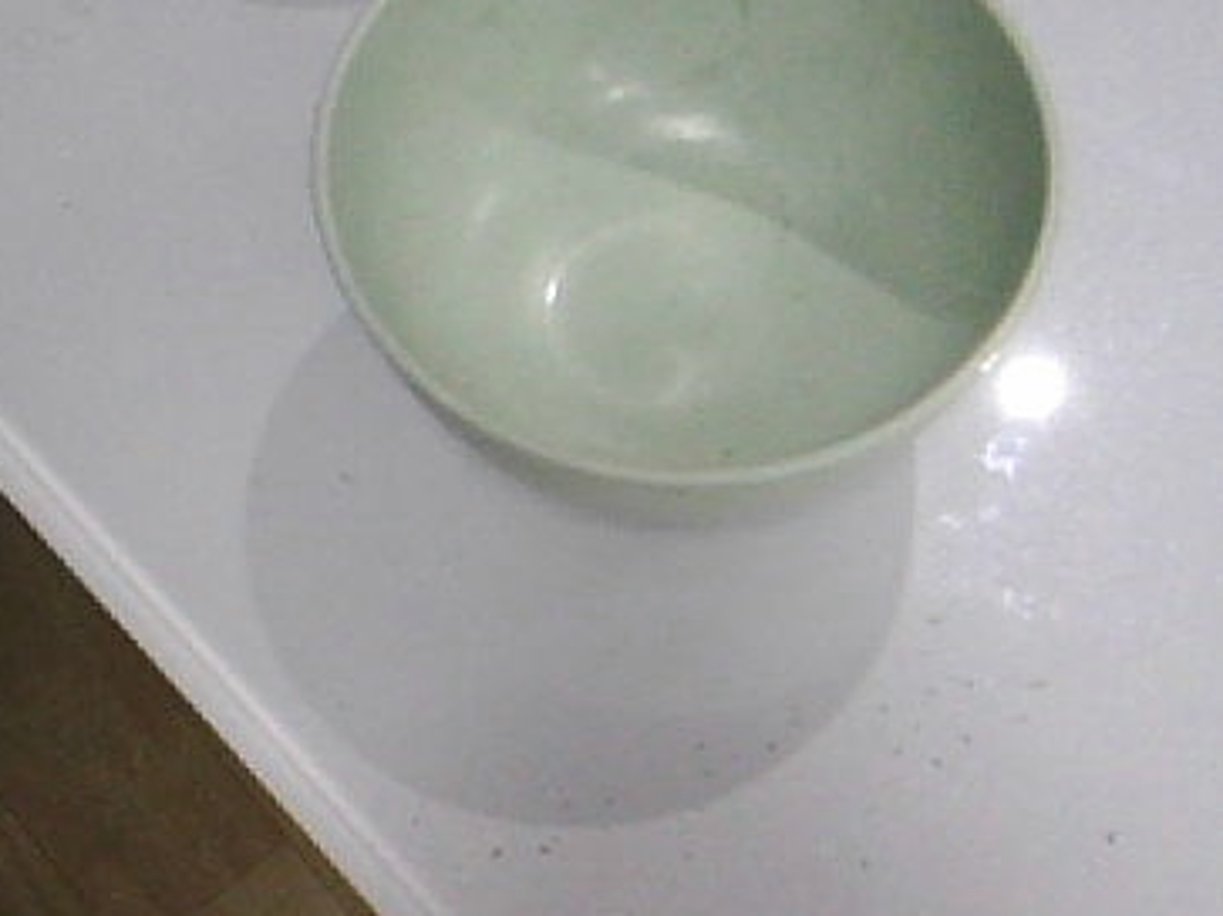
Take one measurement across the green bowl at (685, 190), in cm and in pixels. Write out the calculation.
Physical size ≈ 12.7 cm
Edge pixels: (318, 202), (1046, 202)
Size in pixels = 1046 − 318 = 728 px
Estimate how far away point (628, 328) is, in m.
0.346
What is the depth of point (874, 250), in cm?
34.0
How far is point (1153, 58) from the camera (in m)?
0.381
